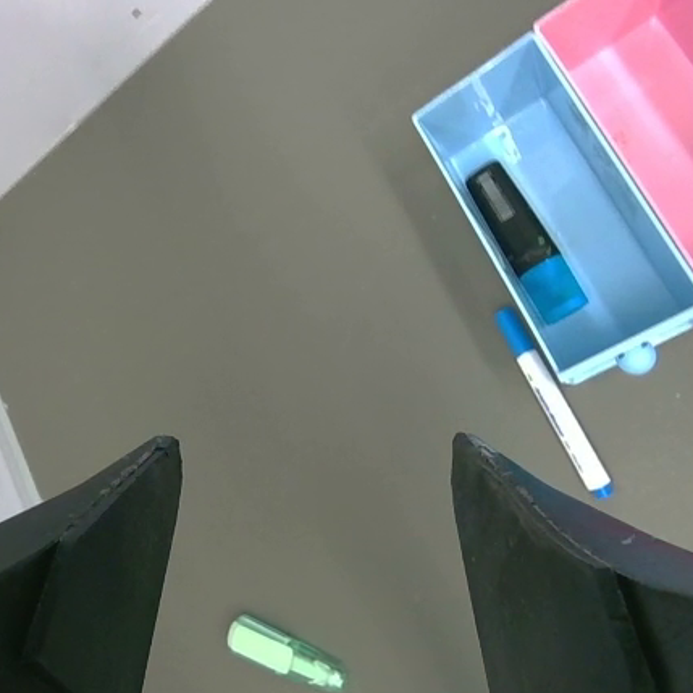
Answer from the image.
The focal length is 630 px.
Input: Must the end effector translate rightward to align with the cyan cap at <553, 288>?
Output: Yes
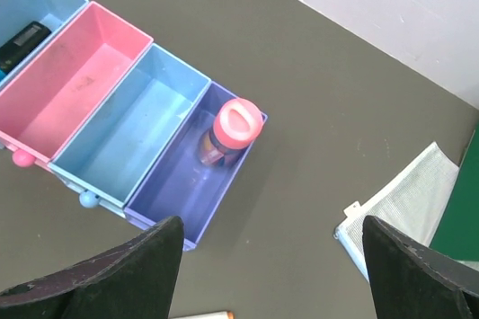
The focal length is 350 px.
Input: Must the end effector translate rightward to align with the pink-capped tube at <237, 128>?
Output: No
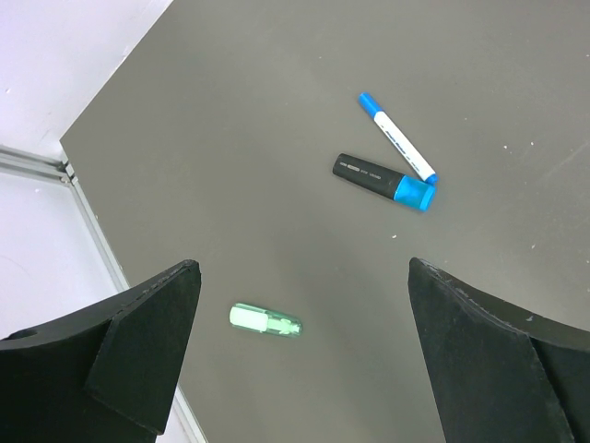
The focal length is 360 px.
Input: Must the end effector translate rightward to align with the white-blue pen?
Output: Yes
